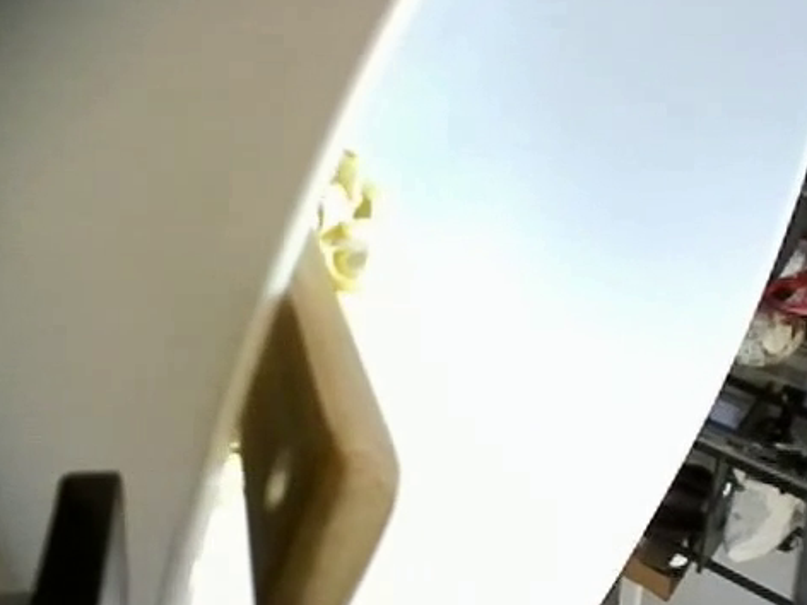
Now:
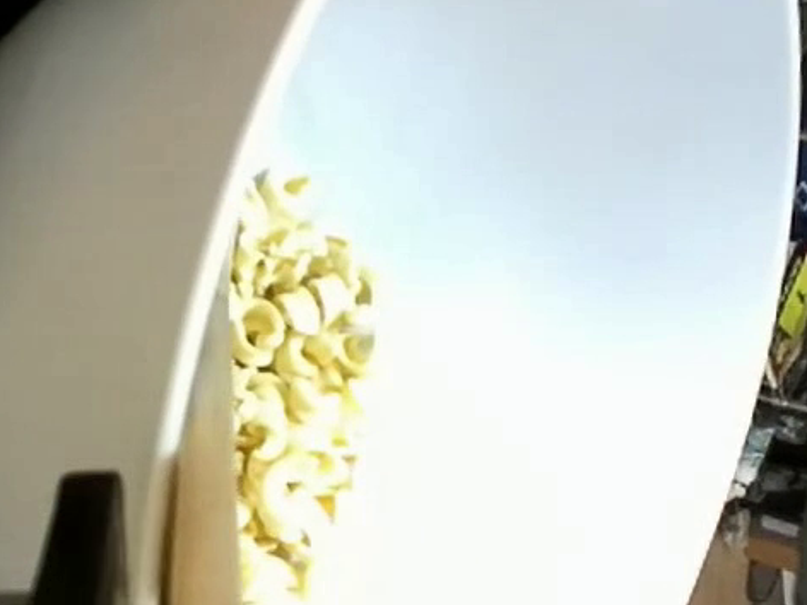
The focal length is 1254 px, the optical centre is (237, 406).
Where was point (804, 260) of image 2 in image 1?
hidden
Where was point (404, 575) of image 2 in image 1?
hidden
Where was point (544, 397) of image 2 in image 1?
[522, 342]
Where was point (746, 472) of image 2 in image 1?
hidden
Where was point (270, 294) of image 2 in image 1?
hidden
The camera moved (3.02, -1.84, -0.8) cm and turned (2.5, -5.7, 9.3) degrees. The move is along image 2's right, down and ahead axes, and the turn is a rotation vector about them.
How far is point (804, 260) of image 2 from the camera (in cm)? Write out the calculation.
Same point in image 1: hidden, so can't triangulate
Depth by eye ≈ 230.2 cm
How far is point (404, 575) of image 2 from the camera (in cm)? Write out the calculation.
Same point in image 1: hidden, so can't triangulate
Depth by eye ≈ 41.5 cm
